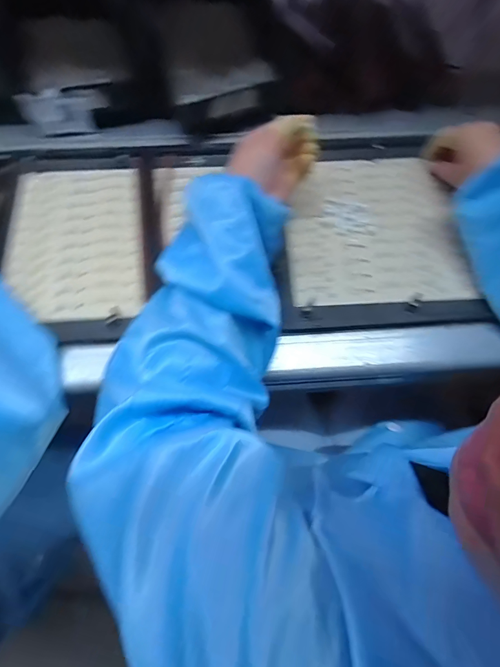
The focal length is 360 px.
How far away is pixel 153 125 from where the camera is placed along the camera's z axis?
18.83 inches

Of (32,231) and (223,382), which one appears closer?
(223,382)

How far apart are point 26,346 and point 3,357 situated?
0.092 ft

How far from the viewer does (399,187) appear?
1.510 ft

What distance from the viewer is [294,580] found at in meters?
0.157

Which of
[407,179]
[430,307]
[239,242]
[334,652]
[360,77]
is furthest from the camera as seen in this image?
[360,77]

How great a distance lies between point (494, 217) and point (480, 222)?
0.040 ft

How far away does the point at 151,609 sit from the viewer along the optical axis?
0.165 meters

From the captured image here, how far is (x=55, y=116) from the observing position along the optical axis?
1.481 feet

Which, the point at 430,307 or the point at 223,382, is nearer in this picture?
the point at 223,382

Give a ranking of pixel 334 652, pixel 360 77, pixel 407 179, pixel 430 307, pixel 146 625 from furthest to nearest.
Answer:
pixel 360 77, pixel 407 179, pixel 430 307, pixel 146 625, pixel 334 652

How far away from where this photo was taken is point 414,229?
17.60 inches

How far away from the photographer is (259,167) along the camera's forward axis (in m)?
0.367

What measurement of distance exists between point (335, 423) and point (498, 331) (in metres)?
0.248

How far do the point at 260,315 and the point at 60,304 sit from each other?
24.4 cm

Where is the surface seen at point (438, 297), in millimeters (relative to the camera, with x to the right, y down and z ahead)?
(216, -41, 417)

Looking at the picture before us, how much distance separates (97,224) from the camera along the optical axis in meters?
0.451

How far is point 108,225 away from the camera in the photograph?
0.450m

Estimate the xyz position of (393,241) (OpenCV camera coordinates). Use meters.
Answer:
(0.176, -0.113, 0.444)

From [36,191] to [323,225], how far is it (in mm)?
367

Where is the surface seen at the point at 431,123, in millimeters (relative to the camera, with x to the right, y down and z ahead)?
(248, -286, 494)

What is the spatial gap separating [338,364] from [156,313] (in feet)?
0.634
